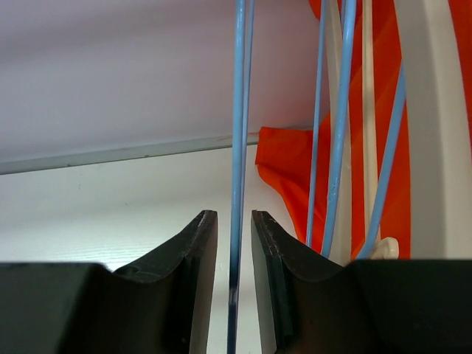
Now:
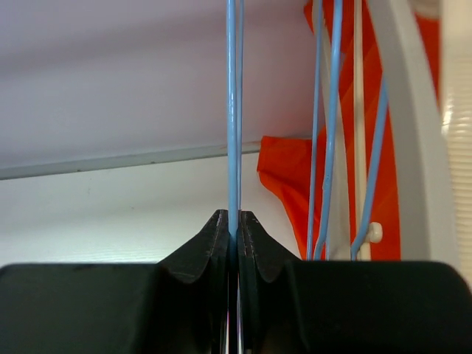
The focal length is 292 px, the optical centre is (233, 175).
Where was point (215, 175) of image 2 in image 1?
[212, 169]
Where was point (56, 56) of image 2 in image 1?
[37, 43]
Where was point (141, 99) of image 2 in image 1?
[132, 89]
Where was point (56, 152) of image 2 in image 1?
[44, 146]
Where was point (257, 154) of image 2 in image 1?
[255, 146]
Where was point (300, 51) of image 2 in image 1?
[301, 37]
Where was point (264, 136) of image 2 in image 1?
[262, 127]
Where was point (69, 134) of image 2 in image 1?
[57, 127]
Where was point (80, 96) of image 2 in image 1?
[66, 86]
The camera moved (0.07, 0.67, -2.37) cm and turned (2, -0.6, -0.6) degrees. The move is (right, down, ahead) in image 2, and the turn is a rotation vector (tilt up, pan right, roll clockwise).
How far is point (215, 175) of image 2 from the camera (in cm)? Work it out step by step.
In image 1: (212, 169)
Lens distortion: small
With the camera's turn undone = (212, 169) rotated by (-2, 0.6, 0.6) degrees = (215, 179)
Shift in y = 179 - 175 = 4 px, too small to triangulate
Depth ≈ 57.5 cm
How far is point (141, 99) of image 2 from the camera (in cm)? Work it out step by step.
In image 1: (132, 89)
Lens distortion: small
With the camera's turn undone = (132, 89) rotated by (-2, 0.6, 0.6) degrees = (137, 99)
Shift in x = 137 - 141 = -4 px, too small to triangulate
Depth ≈ 47.6 cm
